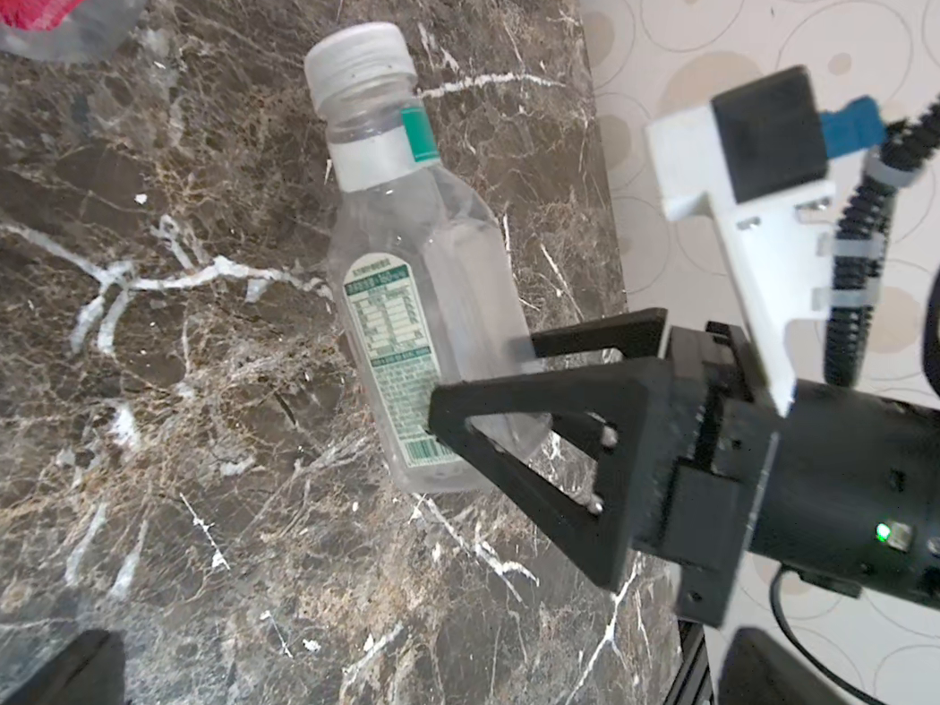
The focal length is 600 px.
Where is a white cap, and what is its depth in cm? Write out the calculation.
Location: (363, 55)
Endpoints: (307, 79), (406, 44)
Span in pixels = √((406 - 307)² + (79 - 44)²) = 105 px
Real span ≈ 3.8 cm
Depth = focal length × real span / span in pixels = 600 × 3.8 / 105 = 21.7 cm
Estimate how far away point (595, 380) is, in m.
0.18
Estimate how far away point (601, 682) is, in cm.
45.9
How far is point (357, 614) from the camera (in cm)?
27.4
